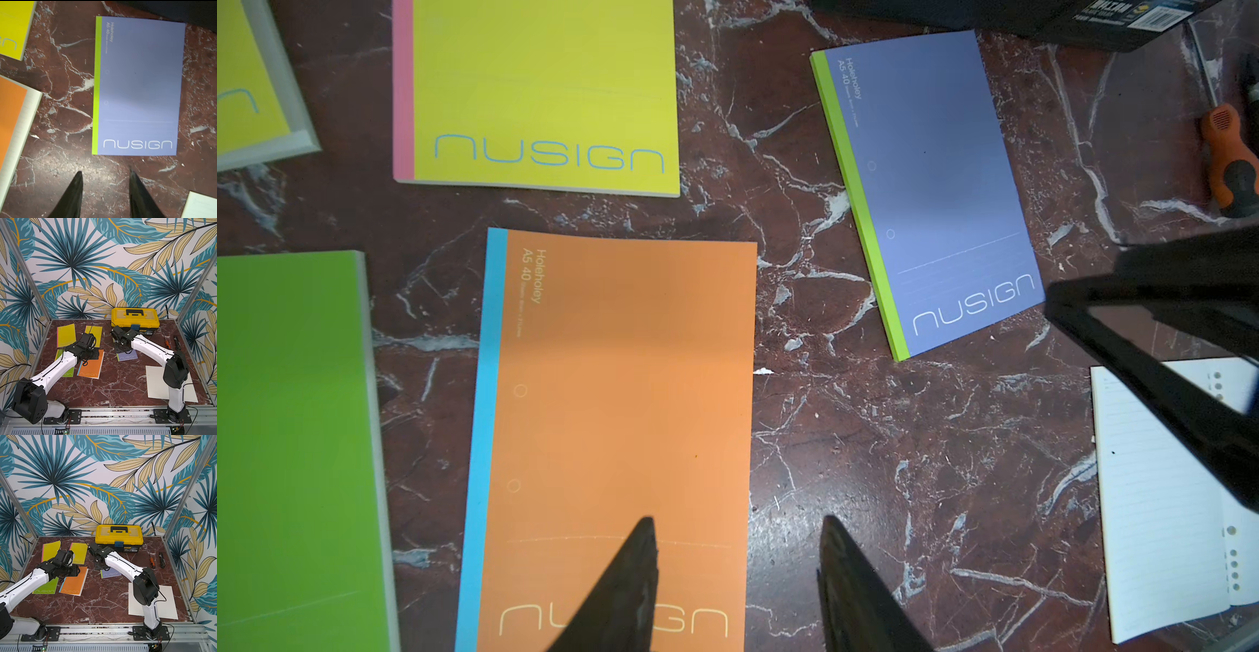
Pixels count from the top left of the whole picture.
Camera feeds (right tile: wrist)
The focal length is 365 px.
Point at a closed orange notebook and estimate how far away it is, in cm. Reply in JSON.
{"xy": [612, 396], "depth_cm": 20.4}
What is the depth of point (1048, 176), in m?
0.313
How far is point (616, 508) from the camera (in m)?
0.201
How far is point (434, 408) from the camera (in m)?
0.192
